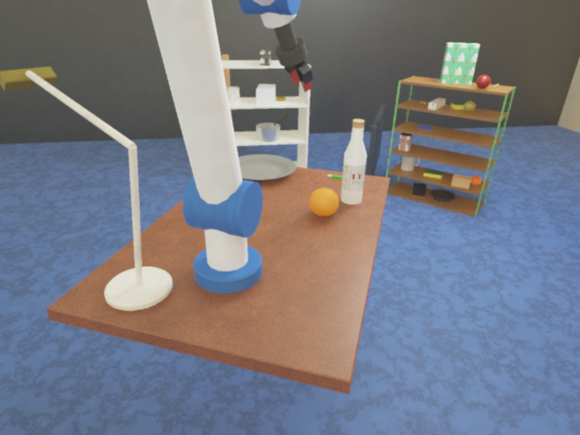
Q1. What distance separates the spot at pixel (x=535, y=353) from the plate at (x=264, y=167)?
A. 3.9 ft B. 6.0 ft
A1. A

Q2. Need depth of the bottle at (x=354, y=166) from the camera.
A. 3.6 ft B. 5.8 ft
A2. A

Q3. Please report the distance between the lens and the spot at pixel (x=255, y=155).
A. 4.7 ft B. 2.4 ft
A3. A

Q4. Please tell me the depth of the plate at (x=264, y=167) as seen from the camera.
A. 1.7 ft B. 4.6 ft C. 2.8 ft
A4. B

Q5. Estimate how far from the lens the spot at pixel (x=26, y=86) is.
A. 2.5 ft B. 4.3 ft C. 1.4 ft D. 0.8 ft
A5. A

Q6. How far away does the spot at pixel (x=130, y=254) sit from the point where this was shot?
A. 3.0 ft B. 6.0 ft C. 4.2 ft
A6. A

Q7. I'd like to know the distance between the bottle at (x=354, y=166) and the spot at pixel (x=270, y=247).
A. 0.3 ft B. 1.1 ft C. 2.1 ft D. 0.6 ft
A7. B

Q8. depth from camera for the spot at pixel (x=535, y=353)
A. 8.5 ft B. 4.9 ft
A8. B

